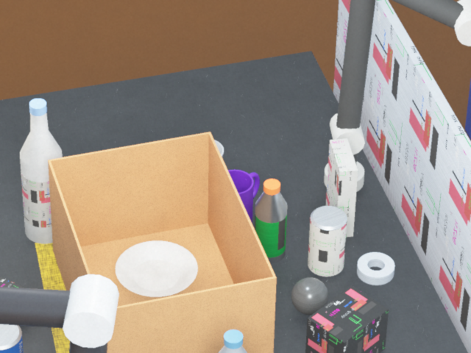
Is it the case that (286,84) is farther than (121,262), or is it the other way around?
(286,84)

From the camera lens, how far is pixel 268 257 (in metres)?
3.660

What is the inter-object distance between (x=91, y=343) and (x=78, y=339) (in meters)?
0.022

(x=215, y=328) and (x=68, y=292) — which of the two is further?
(x=215, y=328)

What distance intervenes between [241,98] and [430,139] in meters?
0.500

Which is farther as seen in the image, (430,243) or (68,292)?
(430,243)

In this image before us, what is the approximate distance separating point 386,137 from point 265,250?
447 millimetres

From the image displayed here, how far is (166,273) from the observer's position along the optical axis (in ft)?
11.926

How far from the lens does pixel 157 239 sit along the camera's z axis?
12.174 ft

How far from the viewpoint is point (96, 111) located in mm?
4005

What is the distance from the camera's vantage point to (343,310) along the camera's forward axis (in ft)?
11.278

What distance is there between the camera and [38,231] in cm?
368.2

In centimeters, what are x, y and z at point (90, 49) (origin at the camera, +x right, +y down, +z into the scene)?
(-39.1, -34.3, 539.2)

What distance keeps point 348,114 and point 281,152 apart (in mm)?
247

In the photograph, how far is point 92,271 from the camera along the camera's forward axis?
11.944 feet

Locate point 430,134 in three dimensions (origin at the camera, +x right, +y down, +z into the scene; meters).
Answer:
(0.361, -0.078, 3.688)

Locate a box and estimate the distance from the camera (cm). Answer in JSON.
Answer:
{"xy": [342, 180], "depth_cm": 363.6}

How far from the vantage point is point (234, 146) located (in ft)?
12.885
